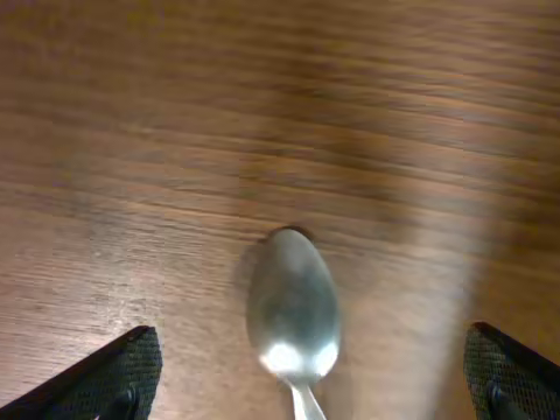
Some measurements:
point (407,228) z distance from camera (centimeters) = 11
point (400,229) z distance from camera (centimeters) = 11
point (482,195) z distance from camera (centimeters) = 10
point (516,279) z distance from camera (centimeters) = 11
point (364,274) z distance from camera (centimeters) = 11
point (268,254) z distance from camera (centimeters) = 11
